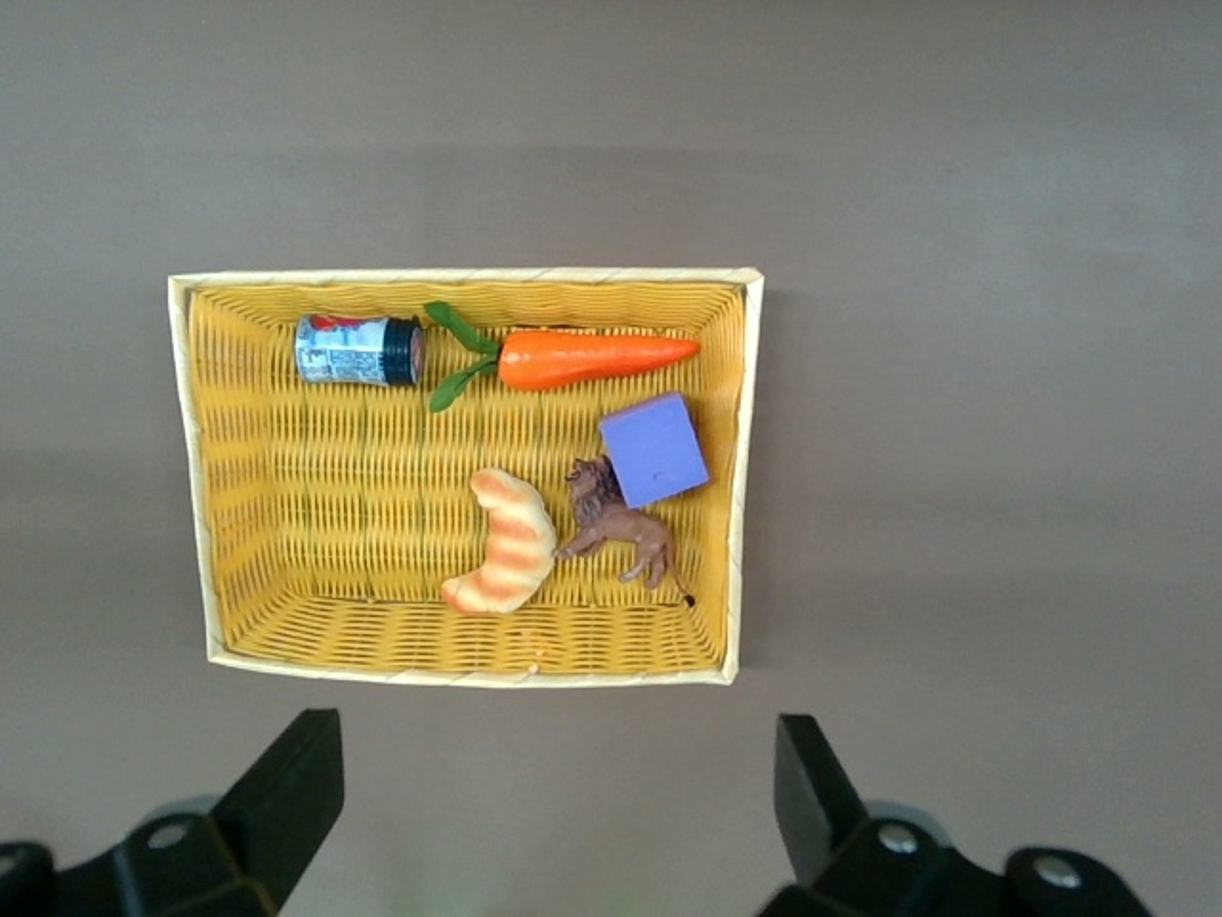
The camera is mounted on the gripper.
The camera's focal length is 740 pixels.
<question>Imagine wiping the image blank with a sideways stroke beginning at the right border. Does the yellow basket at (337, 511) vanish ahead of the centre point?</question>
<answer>No</answer>
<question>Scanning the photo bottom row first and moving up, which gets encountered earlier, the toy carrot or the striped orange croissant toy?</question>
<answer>The striped orange croissant toy</answer>
